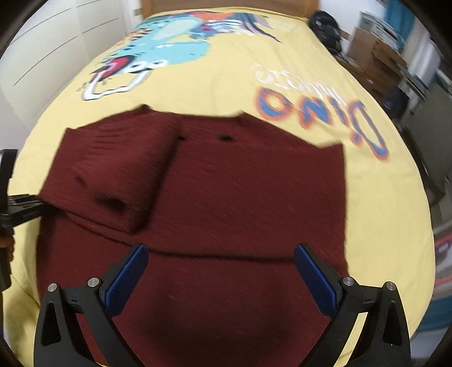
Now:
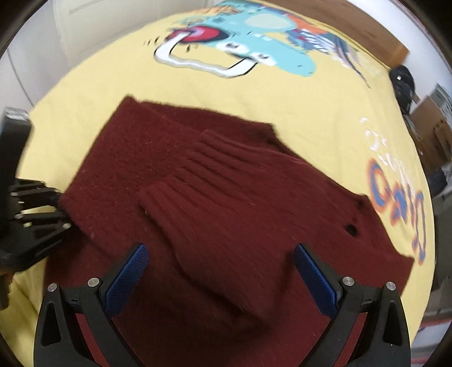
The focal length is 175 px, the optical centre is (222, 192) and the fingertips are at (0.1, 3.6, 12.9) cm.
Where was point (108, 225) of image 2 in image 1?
[62, 195]
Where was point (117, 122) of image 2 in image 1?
[61, 144]
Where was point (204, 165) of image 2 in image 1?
[100, 141]
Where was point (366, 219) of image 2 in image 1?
[248, 128]
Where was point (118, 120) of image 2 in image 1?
[61, 143]
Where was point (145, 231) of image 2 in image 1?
[78, 185]
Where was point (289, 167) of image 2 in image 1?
[148, 119]
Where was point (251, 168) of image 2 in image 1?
[125, 131]
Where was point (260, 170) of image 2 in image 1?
[130, 129]
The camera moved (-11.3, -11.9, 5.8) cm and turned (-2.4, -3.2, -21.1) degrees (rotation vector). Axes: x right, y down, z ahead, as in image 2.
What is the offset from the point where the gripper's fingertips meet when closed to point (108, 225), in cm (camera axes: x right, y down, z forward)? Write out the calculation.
In image 1: (62, 195)
Lens distortion: too large to triangulate
Depth ~ 13.5 cm
Right of the camera ~ -10.6 cm
Down from the camera ~ 3.0 cm
Offset = (right, down, depth) - fingertips = (-10.6, 3.0, 13.5) - (0.1, 3.6, 12.9) = (-10.7, -0.6, 0.6) cm
If I closed now, would that point be between the fingertips? no
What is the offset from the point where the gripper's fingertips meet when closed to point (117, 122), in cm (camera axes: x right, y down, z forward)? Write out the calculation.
In image 1: (61, 144)
Lens distortion: too large to triangulate
Depth ~ 17.3 cm
Right of the camera ~ -12.8 cm
Down from the camera ~ -8.6 cm
Offset = (right, down, depth) - fingertips = (-12.8, -8.6, 17.3) - (0.1, 3.6, 12.9) = (-12.9, -12.2, 4.4) cm
If I closed now, would that point be between the fingertips? no
